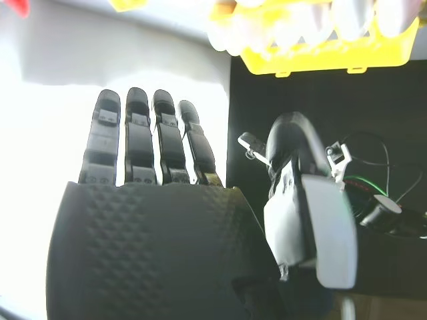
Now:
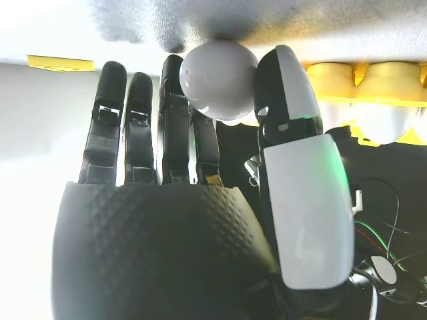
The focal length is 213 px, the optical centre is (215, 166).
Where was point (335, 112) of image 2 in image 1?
[318, 14]
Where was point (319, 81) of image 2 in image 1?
out of view
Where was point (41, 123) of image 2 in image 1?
[97, 59]
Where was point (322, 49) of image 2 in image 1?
out of view
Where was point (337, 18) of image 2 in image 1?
out of view
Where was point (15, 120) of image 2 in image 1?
[79, 53]
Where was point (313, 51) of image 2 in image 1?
out of view
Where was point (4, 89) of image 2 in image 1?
[74, 29]
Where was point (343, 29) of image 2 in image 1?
out of view
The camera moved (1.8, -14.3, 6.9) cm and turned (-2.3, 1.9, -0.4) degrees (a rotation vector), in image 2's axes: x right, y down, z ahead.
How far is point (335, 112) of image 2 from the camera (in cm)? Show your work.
Match in image 1: (318, 14)
Lens distortion: too large to triangulate
Depth: about 16.6 cm
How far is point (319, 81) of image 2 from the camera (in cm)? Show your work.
Match in image 1: out of view, so can't triangulate
Depth: about 15.6 cm
